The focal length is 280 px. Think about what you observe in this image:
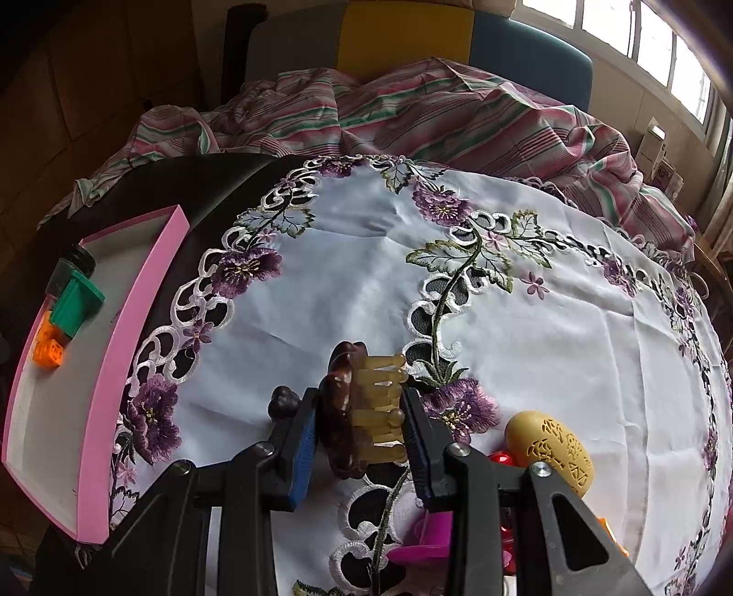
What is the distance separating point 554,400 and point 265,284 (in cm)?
22.9

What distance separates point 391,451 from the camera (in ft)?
0.35

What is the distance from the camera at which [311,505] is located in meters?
0.12

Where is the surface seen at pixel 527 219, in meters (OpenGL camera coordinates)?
(0.189, 0.114, -0.262)

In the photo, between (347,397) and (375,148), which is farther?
(375,148)

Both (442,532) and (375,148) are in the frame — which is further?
(375,148)

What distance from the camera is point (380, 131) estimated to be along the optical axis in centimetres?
46.4

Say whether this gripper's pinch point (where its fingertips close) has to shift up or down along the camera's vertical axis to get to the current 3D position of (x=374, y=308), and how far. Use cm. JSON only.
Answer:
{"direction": "up", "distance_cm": 4.5}

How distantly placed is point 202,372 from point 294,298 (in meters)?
0.08

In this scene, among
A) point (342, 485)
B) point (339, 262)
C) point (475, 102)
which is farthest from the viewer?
point (475, 102)

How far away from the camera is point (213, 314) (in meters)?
0.19

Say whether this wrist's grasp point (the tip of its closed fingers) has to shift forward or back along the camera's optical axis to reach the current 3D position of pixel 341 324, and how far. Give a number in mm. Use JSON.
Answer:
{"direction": "forward", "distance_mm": 58}

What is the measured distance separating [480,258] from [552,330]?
3.48 inches

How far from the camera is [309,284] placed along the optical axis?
205 mm

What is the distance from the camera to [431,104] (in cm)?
39.7

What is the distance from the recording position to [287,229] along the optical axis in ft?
0.79

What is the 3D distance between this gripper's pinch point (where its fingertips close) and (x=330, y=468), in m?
0.05

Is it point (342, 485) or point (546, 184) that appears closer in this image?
point (342, 485)

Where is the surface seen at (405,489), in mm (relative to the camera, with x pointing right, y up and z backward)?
(24, -91, -130)

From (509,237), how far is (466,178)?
0.355ft

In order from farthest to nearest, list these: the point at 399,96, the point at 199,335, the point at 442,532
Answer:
the point at 399,96
the point at 199,335
the point at 442,532

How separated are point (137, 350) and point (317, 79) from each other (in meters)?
0.68

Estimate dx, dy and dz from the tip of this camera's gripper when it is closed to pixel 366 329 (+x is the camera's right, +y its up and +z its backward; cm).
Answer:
(0.3, 3.0, -5.7)

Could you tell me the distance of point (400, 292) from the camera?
0.20 m

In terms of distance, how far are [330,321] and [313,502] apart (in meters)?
0.12

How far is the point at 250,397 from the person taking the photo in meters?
0.16

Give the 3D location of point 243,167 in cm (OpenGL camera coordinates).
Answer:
(-16.9, 22.1, -33.8)
